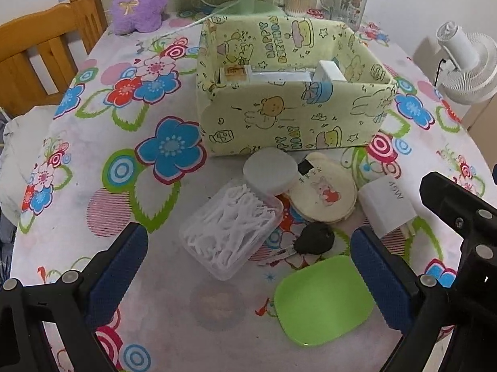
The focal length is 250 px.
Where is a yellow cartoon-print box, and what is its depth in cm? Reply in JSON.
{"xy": [297, 110], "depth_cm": 21.6}
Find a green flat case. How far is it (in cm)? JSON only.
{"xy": [323, 301], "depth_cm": 17.9}
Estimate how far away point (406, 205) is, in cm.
21.2
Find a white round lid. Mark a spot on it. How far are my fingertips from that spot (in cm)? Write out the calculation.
Where the fingertips would meet: at (247, 218), depth ≈ 13.1 cm
White round lid: at (270, 173), depth ≈ 23.9 cm
Forward = object depth − fingertip depth = 23.9 − 13.1 = 10.8 cm
Right of the fingertips ≈ 2.2 cm
Down from the fingertips ≈ -1.6 cm
Straight-line distance = √(forward² + right² + down²) = √(10.8² + 2.2² + (-1.6)²) = 11.1 cm
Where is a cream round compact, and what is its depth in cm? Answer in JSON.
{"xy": [323, 192], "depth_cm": 24.1}
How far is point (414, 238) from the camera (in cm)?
21.6
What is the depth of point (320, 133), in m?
0.250
